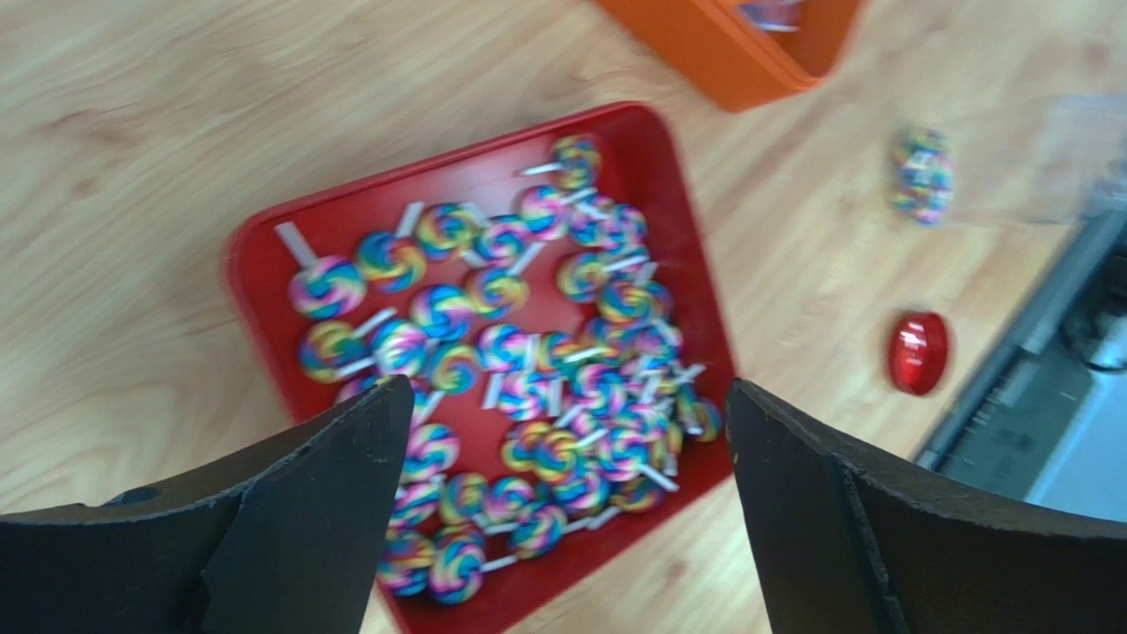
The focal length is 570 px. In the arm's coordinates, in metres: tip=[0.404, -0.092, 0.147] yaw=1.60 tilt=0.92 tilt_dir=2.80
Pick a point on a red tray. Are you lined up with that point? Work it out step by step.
Red tray: pixel (266, 263)
Spot straight below the gripper: (453, 352)
Error right in the image ≈ -0.076 m
Error up in the image ≈ 0.037 m
Image right, in the arm's axes = (cos(yaw), sin(yaw)) = (cos(1.60), sin(1.60)) = (-0.029, 1.000)
Image up, in the arm's axes = (-sin(yaw), cos(yaw)) = (-1.000, -0.029)
Move = error right * image right + error up * image up = -0.076 * (-0.029, 1.000) + 0.037 * (-1.000, -0.029) = (-0.035, -0.077) m
Goal = tip + move = (0.404, -0.092) + (-0.035, -0.077) = (0.369, -0.169) m
Length of the move = sqrt((-0.035)^2 + (-0.077)^2) = 0.085 m
Lined up (within 0.02 m)? 0.085 >= 0.02, so no
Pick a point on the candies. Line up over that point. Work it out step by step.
Candies: pixel (528, 357)
Spot straight below the gripper: (453, 352)
Error right in the image ≈ 0.038 m
Error up in the image ≈ -0.004 m
Image right, in the arm's axes = (cos(yaw), sin(yaw)) = (cos(1.60), sin(1.60)) = (-0.029, 1.000)
Image up, in the arm's axes = (-sin(yaw), cos(yaw)) = (-1.000, -0.029)
Move = error right * image right + error up * image up = 0.038 * (-0.029, 1.000) + (-0.004) * (-1.000, -0.029) = (0.003, 0.038) m
Goal = tip + move = (0.404, -0.092) + (0.003, 0.038) = (0.407, -0.054) m
Length of the move = sqrt(0.003^2 + 0.038^2) = 0.038 m
Lined up before the move (within 0.02 m)? 0.038 >= 0.02, so no
